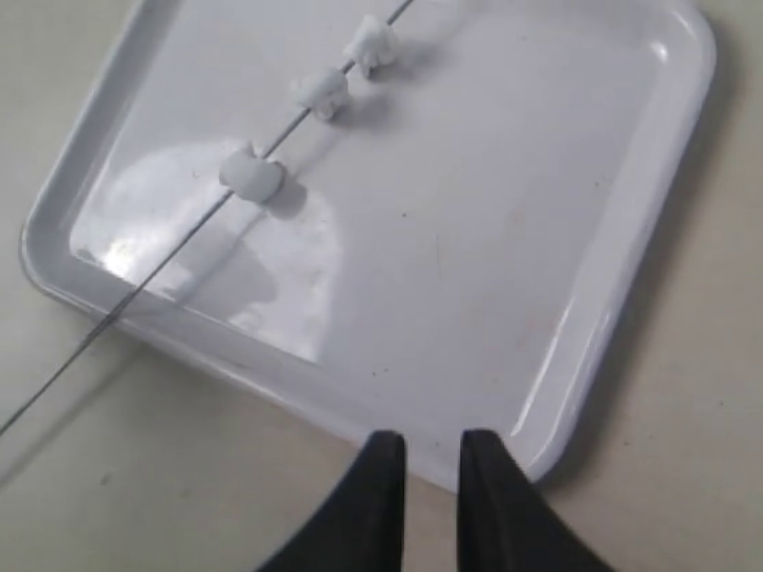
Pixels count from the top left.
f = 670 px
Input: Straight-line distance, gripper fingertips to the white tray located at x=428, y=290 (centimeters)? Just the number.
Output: 13.9
